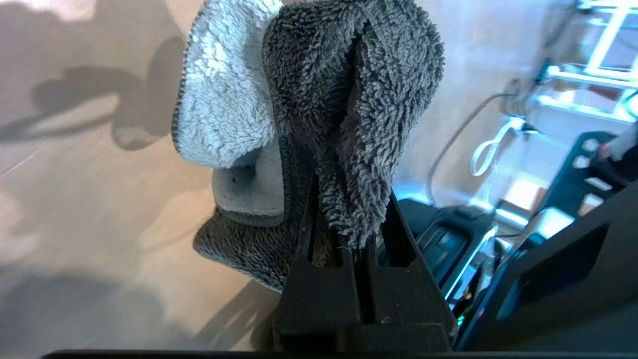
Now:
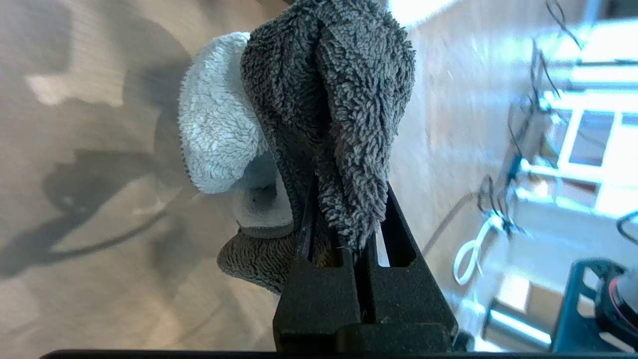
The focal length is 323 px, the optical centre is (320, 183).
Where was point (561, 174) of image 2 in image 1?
[588, 79]
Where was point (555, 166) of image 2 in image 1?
[583, 72]
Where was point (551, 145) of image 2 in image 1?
[584, 50]
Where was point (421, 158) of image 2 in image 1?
[457, 55]
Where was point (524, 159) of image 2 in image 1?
[553, 65]
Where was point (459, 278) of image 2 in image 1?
[475, 171]
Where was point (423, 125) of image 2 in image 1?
[464, 22]
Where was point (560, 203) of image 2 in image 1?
[581, 109]
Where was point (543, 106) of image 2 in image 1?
[584, 7]
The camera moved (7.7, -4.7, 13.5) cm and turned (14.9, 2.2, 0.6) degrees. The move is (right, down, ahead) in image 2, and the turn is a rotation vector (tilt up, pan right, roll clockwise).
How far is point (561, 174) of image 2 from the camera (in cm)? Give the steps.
Same point in image 1: (588, 79)
Lens distortion: small
With the camera's turn undone = (588, 79) rotated by (-14.9, -2.2, -0.6) degrees = (555, 166)
Parallax in y = 166 − 174 = -8 px, too small to triangulate
Depth ≈ 136.2 cm
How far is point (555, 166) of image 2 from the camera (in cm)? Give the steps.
Same point in image 1: (583, 72)
Lens distortion: small
With the camera's turn undone = (583, 72) rotated by (-14.9, -2.2, -0.6) degrees = (550, 159)
Parallax in y = 159 − 166 = -7 px, too small to triangulate
Depth ≈ 138.7 cm
